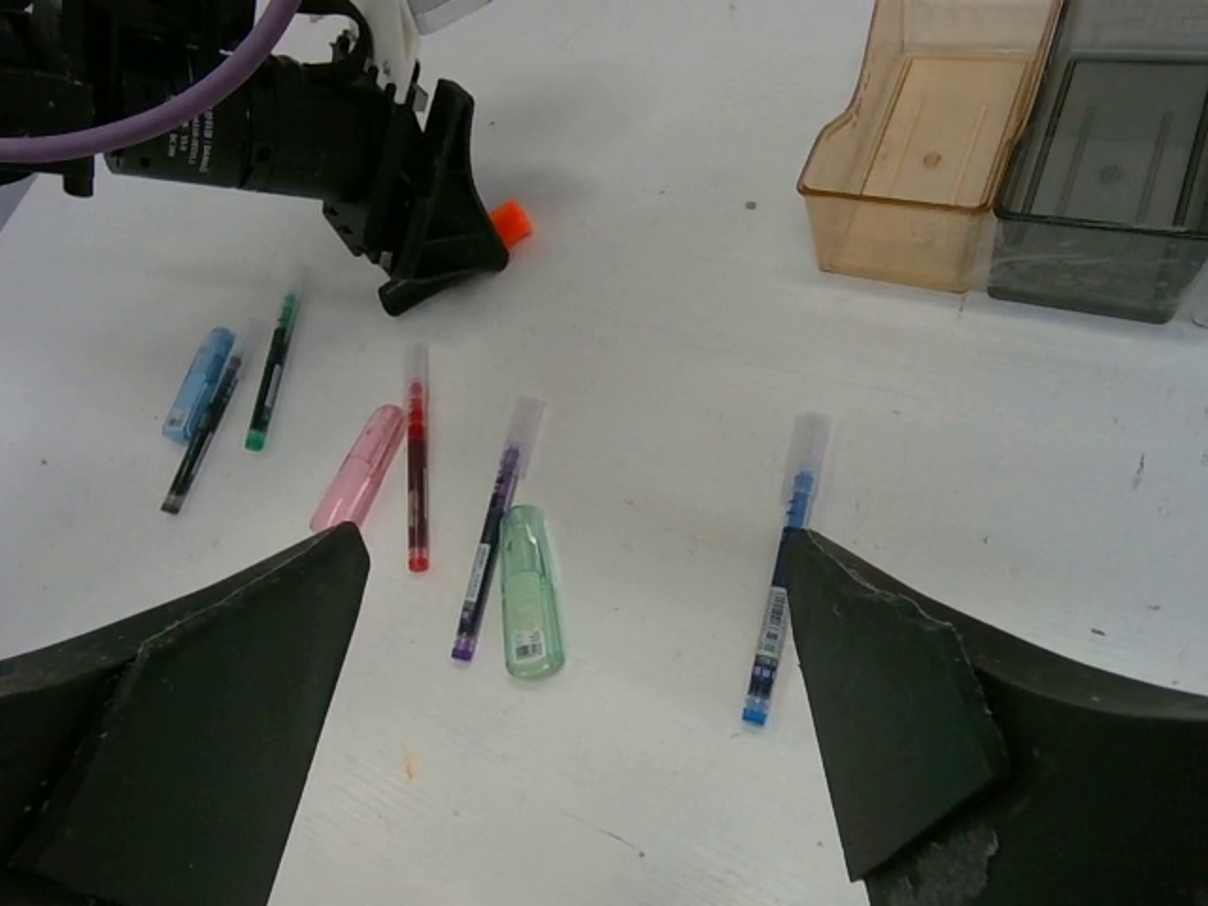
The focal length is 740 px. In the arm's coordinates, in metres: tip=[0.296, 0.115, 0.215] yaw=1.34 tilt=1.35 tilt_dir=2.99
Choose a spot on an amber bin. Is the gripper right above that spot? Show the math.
Amber bin: at (925, 142)
Where the gripper would land: (745, 689)
Gap right in the picture ≈ 0.119 m
Gap up in the picture ≈ 0.270 m
Picture right, in the arm's axes = (cos(yaw), sin(yaw)) = (cos(1.34), sin(1.34)) = (0.229, 0.973)
Picture up, in the arm's axes = (-sin(yaw), cos(yaw)) = (-0.973, 0.229)
Move = gap right × picture right + gap up × picture up = 0.119 × (0.229, 0.973) + 0.270 × (-0.973, 0.229) = (-0.235, 0.178) m
Goal = tip + move = (0.296, 0.115) + (-0.235, 0.178) = (0.061, 0.293) m
Length of the move = √((-0.235)² + 0.178²) = 0.295 m
Lined up (within 0.02 m)? 0.295 ≥ 0.02, so no
